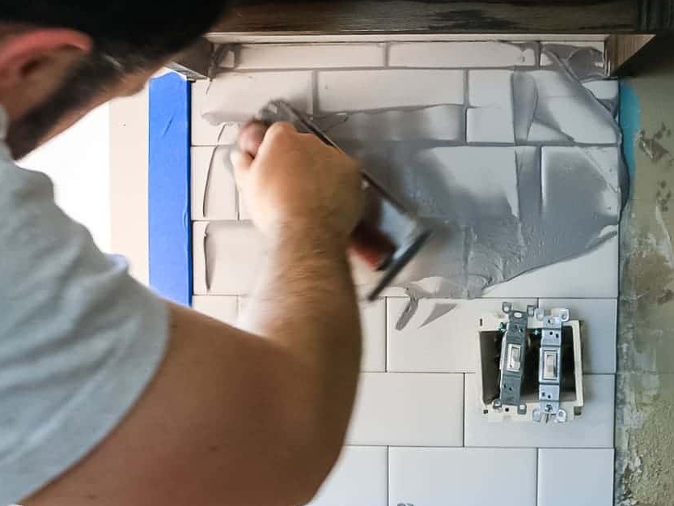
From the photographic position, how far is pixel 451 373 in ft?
3.56

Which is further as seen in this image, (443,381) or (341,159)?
(443,381)

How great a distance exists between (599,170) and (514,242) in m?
0.15

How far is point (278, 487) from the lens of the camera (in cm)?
39

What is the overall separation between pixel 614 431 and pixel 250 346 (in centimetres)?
83

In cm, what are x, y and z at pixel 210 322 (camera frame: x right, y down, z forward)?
(-6, 3, 39)

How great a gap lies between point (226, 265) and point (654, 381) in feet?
2.09

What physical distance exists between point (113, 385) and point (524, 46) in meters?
0.87

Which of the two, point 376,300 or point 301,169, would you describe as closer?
point 301,169

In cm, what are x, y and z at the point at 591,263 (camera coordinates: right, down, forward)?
(36, 1, 104)

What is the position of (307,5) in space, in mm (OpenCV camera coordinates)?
(-25, -213, 659)

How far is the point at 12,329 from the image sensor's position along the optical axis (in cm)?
32

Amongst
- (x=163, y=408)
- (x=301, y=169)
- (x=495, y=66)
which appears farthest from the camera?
(x=495, y=66)

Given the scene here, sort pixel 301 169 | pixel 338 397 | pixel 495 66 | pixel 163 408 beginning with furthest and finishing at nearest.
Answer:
1. pixel 495 66
2. pixel 301 169
3. pixel 338 397
4. pixel 163 408

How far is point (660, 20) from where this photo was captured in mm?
620

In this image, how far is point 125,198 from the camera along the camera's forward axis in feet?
3.85

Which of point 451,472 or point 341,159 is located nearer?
point 341,159

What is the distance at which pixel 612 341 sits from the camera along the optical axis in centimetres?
105

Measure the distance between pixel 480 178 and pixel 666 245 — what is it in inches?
10.8

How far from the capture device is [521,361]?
1.03 meters

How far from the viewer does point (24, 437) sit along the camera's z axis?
33 cm

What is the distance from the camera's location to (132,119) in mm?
1155

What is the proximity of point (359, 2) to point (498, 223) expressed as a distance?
49cm
